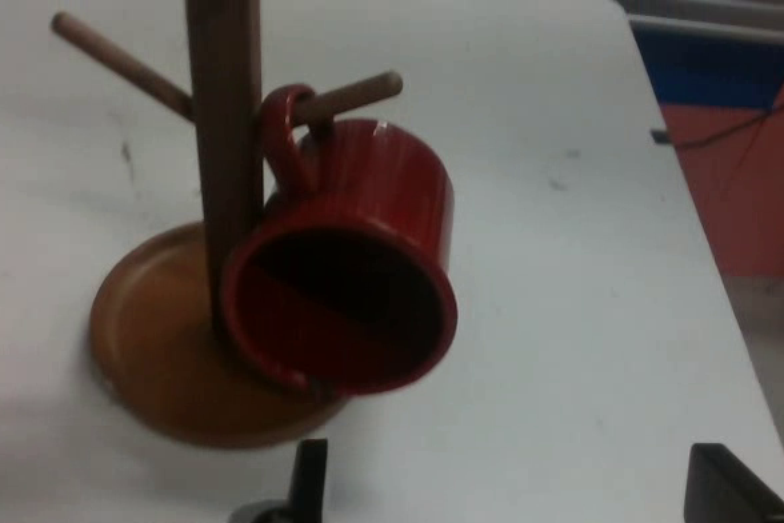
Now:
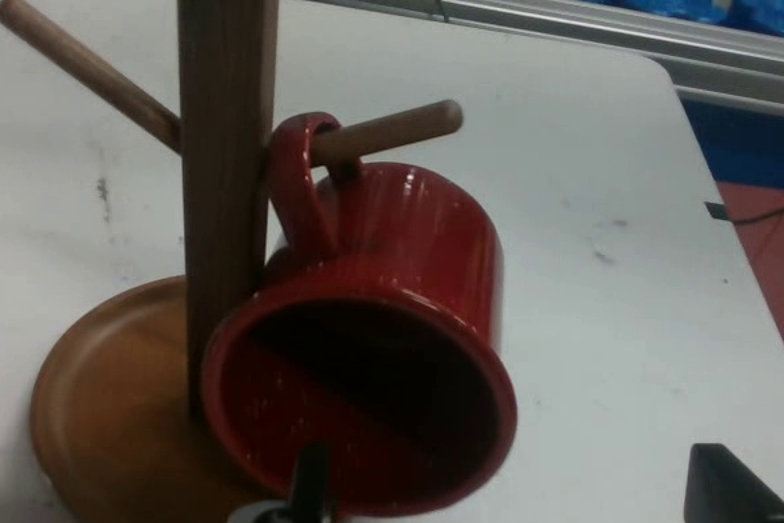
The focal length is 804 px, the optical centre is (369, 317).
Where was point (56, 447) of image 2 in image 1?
[113, 360]
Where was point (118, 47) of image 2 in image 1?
[124, 24]
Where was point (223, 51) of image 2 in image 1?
[221, 47]
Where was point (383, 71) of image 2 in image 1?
[361, 29]
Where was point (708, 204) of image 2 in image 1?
[653, 131]
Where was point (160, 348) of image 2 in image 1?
[186, 281]
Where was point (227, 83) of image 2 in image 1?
[225, 70]
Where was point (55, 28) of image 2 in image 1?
[95, 35]
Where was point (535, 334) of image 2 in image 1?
[497, 253]
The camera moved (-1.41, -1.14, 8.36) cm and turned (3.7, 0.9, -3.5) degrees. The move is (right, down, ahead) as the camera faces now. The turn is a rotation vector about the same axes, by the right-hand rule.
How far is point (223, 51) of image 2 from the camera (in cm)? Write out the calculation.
In image 1: (221, 47)
Lens distortion: small
Without the rotation = (221, 47) rotated by (-3.7, -0.9, 3.5) degrees = (226, 94)
Disparity in y = 94 - 51 = 43 px
Pixels from centre = 94 - 317 = -223 px
Depth = (focal length * move down - pixels from centre * move ahead) / disparity = (804 * (-1.14) - (-223) * 8.36) / 43 = (-916.56 - (-1864.28)) / 43 = 947.72 / 43 = 22.0 cm
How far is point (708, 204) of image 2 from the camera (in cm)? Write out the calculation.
In image 1: (653, 131)
Lens distortion: small
Without the rotation = (653, 131) rotated by (-3.7, -0.9, 3.5) degrees = (645, 203)
Disparity in x = 645 - 708 = -63 px
Pixels from centre = 645 - 369 = 276 px
Depth = (focal length * move right - pixels from centre * move ahead) / disparity = (804 * (-1.41) - 276 * 8.36) / (-63) = (-1133.64 - 2307.36) / (-63) = -3441 / (-63) = 54.6 cm
